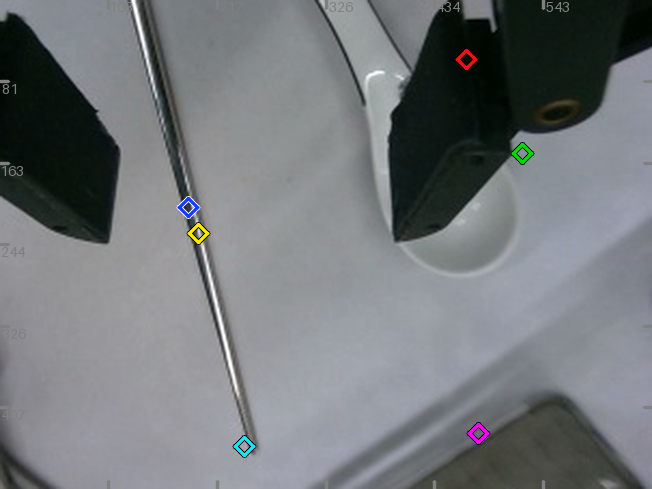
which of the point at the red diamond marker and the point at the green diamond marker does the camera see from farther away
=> the point at the green diamond marker
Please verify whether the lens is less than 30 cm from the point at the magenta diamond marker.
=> yes
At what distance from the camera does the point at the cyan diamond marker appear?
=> 20.3 cm
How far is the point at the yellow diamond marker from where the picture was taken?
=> 18.2 cm
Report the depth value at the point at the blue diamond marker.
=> 18.0 cm
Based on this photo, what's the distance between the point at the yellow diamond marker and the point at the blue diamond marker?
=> 1.1 cm
